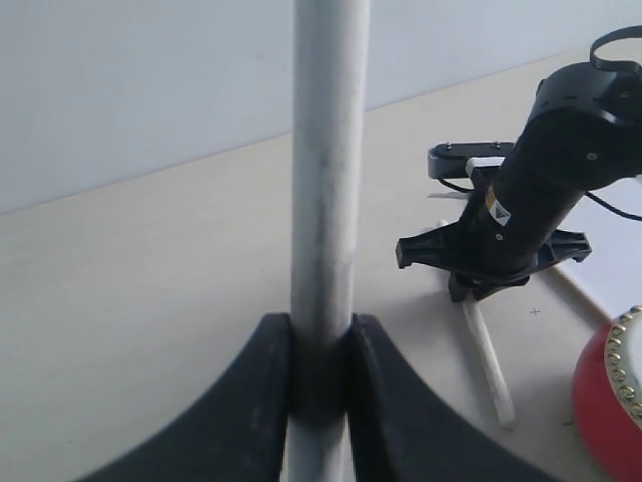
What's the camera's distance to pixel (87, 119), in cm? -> 59.8 cm
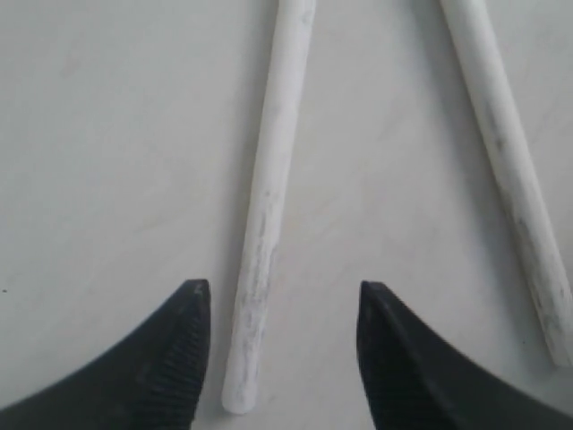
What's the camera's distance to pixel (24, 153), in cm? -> 17.2 cm
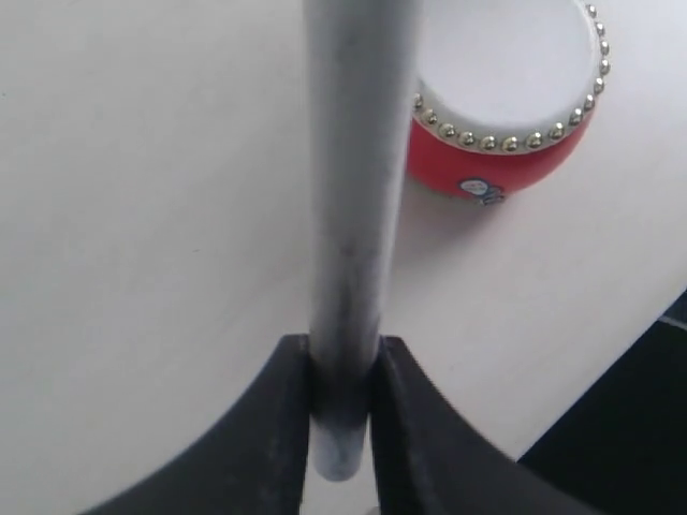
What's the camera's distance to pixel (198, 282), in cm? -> 38.0 cm
